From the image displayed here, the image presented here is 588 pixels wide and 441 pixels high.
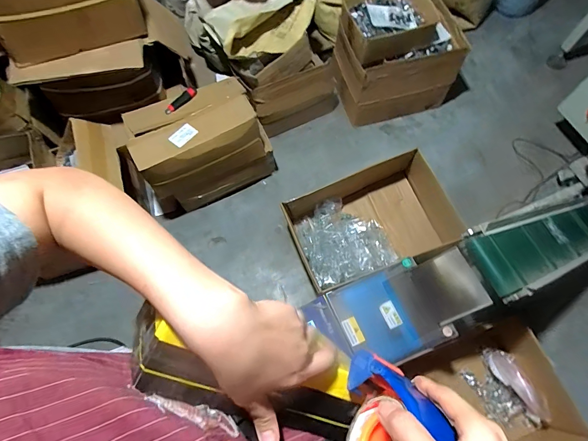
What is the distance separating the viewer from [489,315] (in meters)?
1.148

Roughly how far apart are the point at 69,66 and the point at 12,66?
0.146 metres

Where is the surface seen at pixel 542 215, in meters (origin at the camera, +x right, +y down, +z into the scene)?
(0.781, -0.016, 1.070)

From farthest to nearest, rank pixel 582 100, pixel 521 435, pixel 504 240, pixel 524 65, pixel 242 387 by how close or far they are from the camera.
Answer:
1. pixel 524 65
2. pixel 582 100
3. pixel 521 435
4. pixel 504 240
5. pixel 242 387

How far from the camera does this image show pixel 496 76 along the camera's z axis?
1614mm

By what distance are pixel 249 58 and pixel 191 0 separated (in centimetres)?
57.6

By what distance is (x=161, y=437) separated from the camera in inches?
8.81

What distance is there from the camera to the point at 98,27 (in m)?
1.030

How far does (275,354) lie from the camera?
29.3cm

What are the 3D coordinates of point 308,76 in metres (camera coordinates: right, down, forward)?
(0.059, -0.590, 1.398)

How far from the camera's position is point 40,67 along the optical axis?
103.7 centimetres

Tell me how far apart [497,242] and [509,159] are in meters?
0.836

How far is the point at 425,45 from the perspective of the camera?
1362mm

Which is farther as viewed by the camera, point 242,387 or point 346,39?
point 346,39

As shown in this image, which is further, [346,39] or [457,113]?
[457,113]

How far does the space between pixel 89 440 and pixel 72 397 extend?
27 millimetres

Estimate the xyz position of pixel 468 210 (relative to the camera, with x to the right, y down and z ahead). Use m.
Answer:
(0.751, -0.042, 1.463)

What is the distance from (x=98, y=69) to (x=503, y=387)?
5.576 ft

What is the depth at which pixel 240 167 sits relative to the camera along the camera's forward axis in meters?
1.367

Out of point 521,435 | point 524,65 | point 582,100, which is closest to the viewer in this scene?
point 521,435

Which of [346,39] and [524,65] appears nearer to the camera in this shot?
[346,39]

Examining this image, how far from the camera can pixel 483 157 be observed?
1.544 metres

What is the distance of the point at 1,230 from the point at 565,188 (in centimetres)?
169.7
